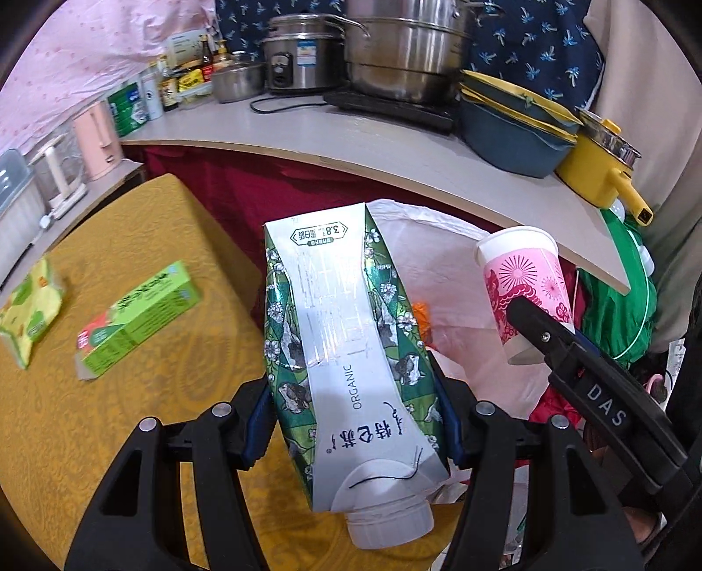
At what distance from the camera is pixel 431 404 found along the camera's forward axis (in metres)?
0.083

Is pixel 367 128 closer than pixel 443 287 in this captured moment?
No

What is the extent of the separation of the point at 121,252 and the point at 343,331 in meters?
0.362

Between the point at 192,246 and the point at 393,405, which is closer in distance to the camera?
the point at 393,405

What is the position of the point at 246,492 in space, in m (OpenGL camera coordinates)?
(-0.072, -0.141, -0.133)

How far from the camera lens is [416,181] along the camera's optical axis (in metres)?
0.314

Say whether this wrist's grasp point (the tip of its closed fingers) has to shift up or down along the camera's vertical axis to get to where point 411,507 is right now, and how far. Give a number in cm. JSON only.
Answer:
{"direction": "down", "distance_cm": 3.8}

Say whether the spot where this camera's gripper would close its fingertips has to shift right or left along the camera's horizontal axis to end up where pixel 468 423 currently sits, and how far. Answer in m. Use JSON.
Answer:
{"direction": "right", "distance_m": 0.035}

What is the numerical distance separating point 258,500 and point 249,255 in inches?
29.21

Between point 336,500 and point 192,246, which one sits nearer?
point 336,500

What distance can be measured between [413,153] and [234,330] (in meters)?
0.345

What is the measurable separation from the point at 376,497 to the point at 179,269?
0.241m

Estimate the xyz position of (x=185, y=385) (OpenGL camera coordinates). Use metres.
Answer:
(-0.134, -0.080, -0.176)

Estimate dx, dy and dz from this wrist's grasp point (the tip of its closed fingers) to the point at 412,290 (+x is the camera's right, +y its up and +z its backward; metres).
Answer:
(0.084, 0.027, -0.238)

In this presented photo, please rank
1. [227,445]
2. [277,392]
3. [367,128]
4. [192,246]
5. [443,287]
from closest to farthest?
[227,445]
[277,392]
[192,246]
[443,287]
[367,128]

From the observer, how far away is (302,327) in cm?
9.4

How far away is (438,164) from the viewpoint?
1.156 feet

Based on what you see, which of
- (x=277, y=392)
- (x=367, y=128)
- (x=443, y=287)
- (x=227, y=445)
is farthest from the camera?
(x=367, y=128)

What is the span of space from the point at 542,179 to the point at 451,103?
0.250 meters

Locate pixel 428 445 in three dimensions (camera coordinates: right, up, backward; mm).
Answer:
(25, -52, -75)

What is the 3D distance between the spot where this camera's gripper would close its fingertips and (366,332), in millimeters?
42

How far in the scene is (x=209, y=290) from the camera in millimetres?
235

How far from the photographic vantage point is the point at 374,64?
0.382m

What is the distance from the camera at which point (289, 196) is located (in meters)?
0.562

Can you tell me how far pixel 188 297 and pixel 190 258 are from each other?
0.071 m

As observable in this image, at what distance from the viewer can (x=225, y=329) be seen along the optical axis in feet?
0.690

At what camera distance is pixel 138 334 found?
7.39 inches
